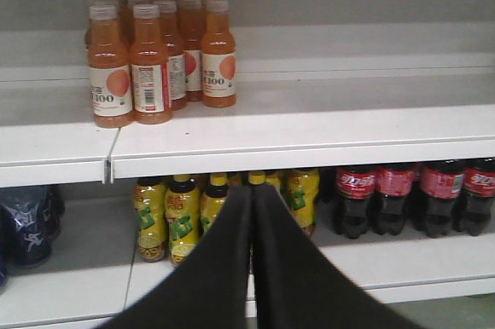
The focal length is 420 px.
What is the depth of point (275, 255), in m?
0.08
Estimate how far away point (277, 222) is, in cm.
9.4
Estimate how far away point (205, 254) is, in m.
0.08
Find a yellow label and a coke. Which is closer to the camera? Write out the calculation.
Yellow label: at (148, 197), depth ≈ 77.8 cm
Coke: at (485, 171), depth ≈ 85.8 cm
Compare the depths: 77.8 < 85.8
Closer to the camera: yellow label
